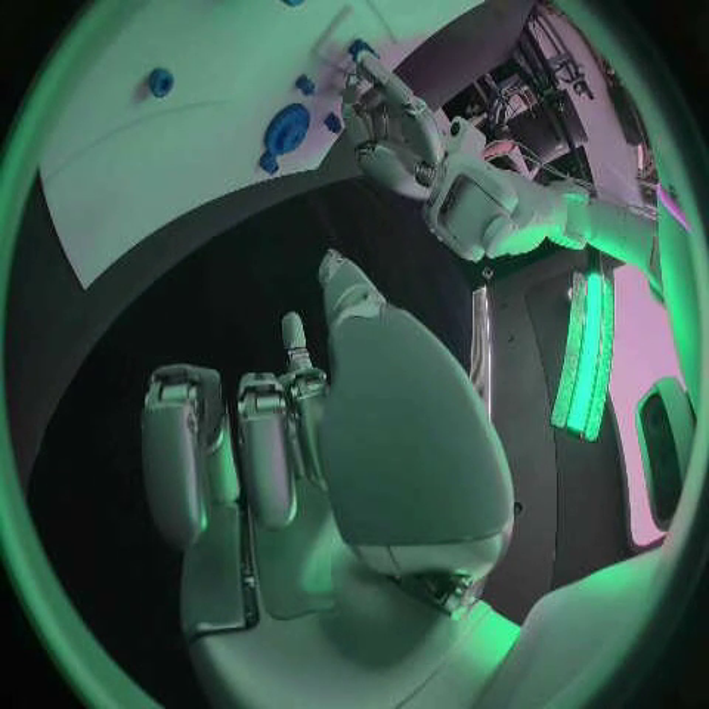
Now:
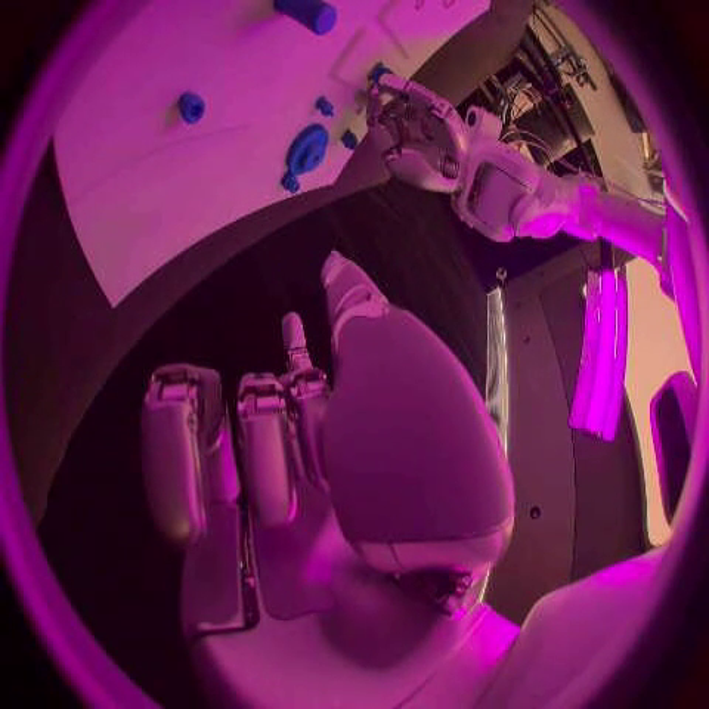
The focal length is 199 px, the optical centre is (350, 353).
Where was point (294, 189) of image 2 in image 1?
[273, 171]
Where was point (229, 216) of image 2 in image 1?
[204, 196]
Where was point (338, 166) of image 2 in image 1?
[322, 150]
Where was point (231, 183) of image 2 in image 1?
[205, 162]
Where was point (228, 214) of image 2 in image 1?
[203, 194]
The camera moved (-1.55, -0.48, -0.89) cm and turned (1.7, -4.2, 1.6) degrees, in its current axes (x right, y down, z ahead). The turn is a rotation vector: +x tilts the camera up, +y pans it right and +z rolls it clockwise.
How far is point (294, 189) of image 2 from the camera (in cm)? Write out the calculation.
In image 1: (273, 171)
Lens distortion: too large to triangulate
Estimated depth ~ 22.9 cm
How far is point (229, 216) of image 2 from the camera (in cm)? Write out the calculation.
In image 1: (204, 196)
Lens distortion: too large to triangulate
Estimated depth ~ 19.4 cm
